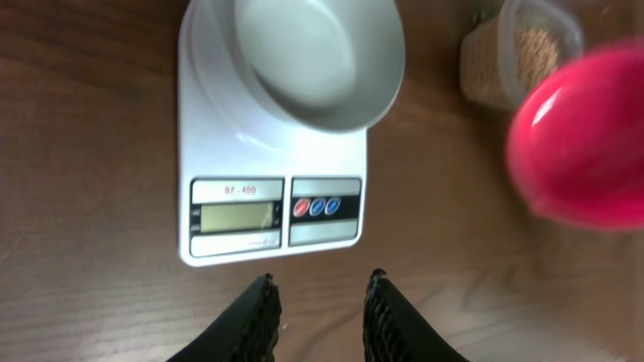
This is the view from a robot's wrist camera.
To point right at the small round tan-yellow beans near 539,45, I need to shift 25.9 cm to the right and 4.8 cm up.
The fingertips would draw level with the small round tan-yellow beans near 539,45 after a forward move of 35.2 cm.
